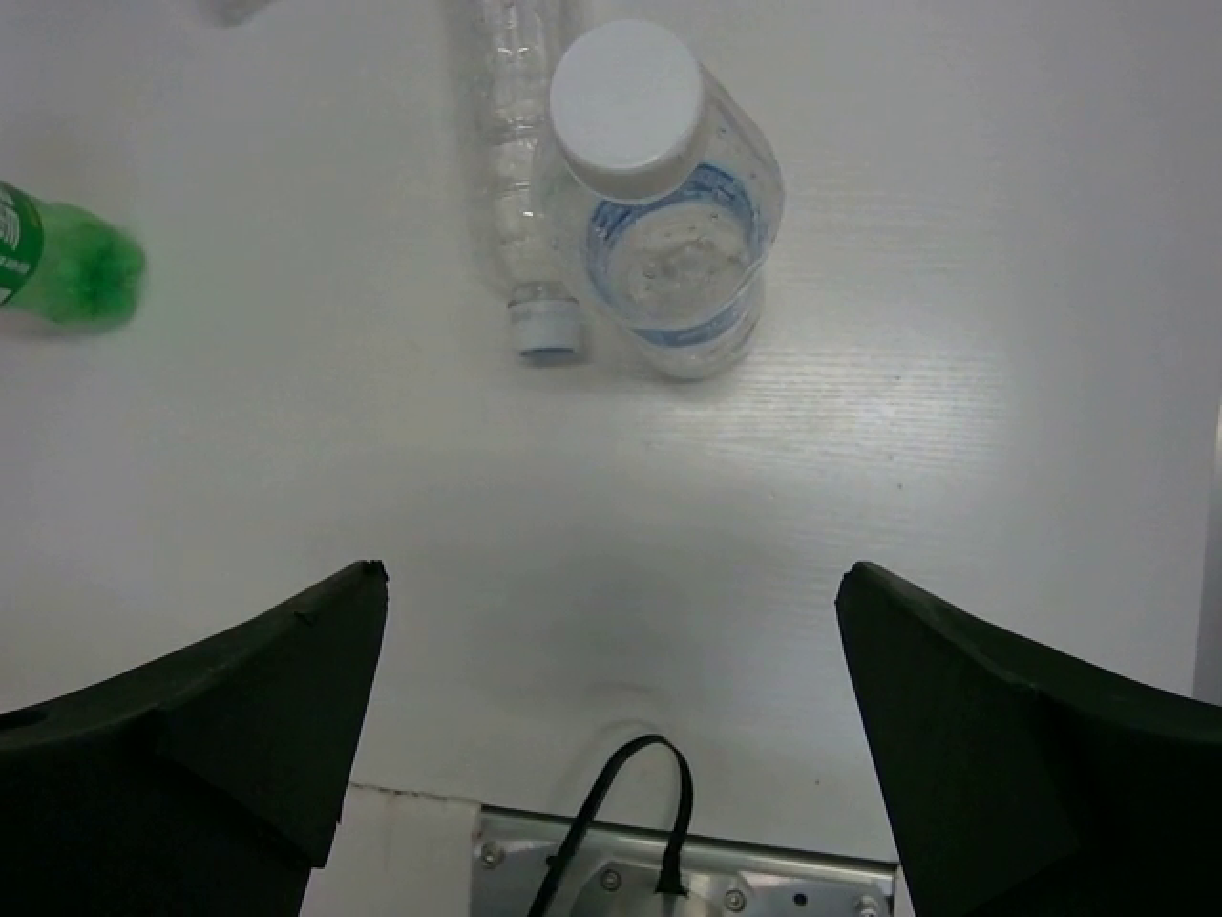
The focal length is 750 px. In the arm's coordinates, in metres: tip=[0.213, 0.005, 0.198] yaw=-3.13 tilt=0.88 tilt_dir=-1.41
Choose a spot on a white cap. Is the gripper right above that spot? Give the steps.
White cap: pixel (625, 109)
Spot straight below the gripper: (693, 515)
Gap right in the image ≈ 0.004 m
Gap up in the image ≈ 0.090 m
Image right, in the arm's axes = (cos(yaw), sin(yaw)) = (cos(-3.13), sin(-3.13)) = (-1.000, -0.012)
Image up, in the arm's axes = (-sin(yaw), cos(yaw)) = (0.012, -1.000)
Move = gap right * image right + gap up * image up = 0.004 * (-1.000, -0.012) + 0.090 * (0.012, -1.000) = (-0.003, -0.090) m
New position = tip + move = (0.213, 0.005) + (-0.003, -0.090) = (0.210, -0.085) m
Distance to move = sqrt((-0.003)^2 + (-0.090)^2) = 0.090 m
Lined up (within 0.02 m)? 0.090 >= 0.02, so no
